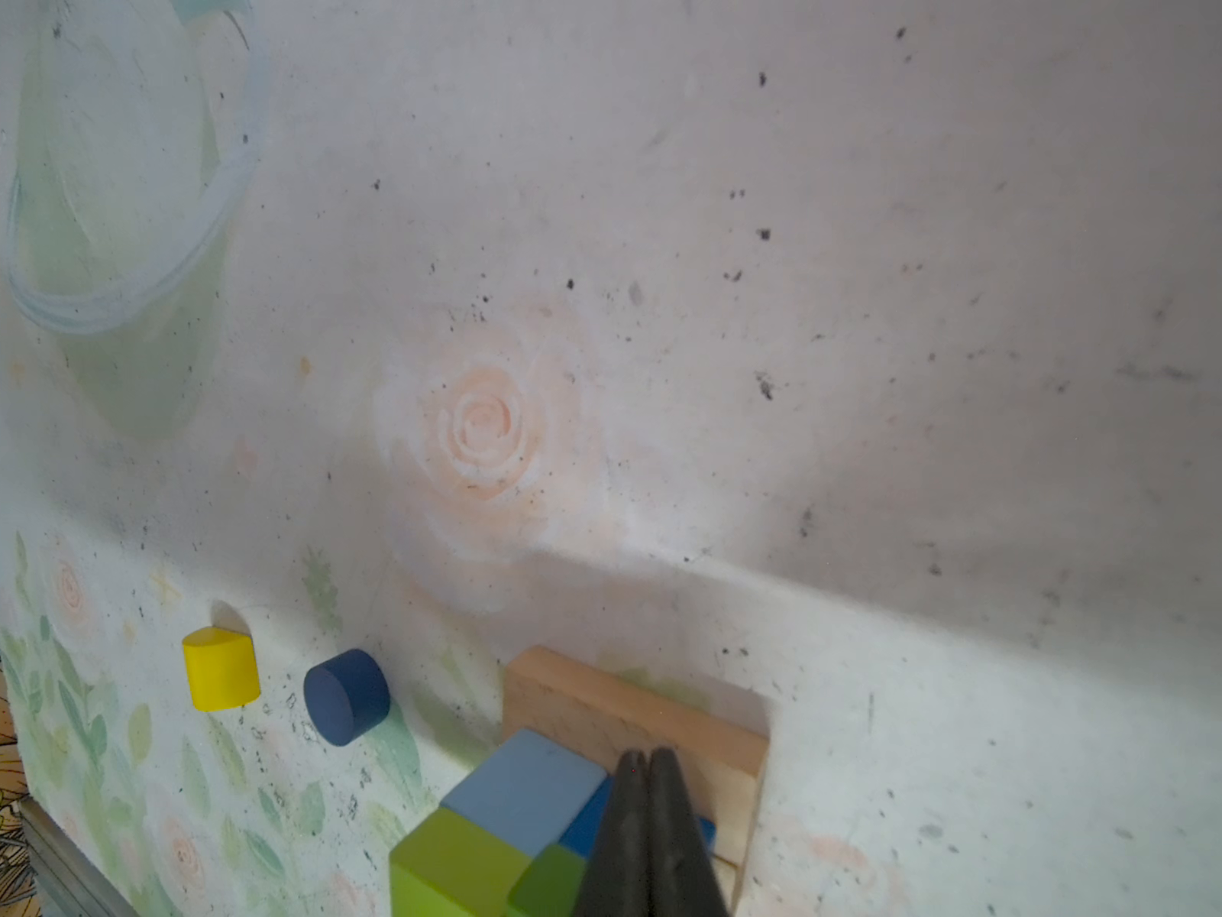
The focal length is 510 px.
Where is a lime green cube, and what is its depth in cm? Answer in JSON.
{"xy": [454, 870], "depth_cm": 10.6}
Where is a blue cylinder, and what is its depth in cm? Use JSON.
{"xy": [347, 695], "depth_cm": 18.7}
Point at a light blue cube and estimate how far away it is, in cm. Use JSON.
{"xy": [531, 788], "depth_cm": 12.8}
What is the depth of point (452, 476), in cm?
16.6
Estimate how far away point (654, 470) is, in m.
0.134
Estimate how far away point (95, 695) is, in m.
0.347
